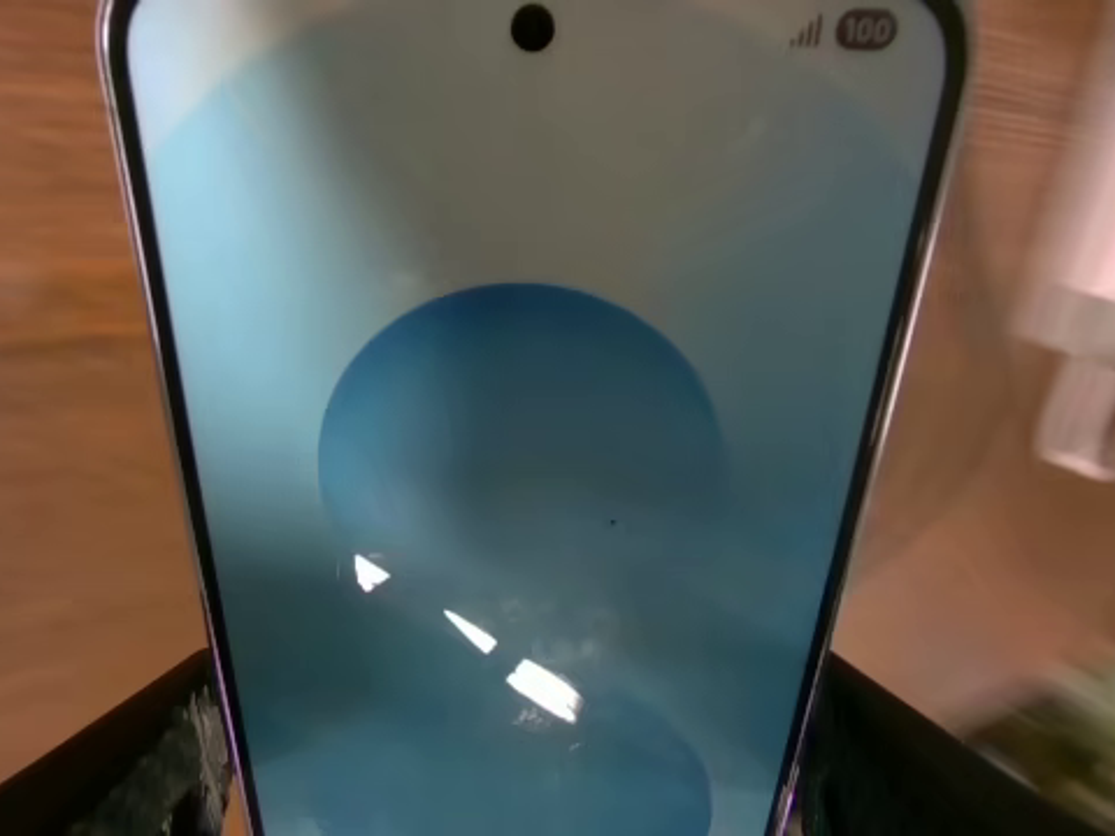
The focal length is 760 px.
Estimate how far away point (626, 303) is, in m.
0.070
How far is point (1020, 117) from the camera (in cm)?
20.2
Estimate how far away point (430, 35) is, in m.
0.060
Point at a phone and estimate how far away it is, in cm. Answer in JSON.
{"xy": [530, 228], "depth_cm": 6.7}
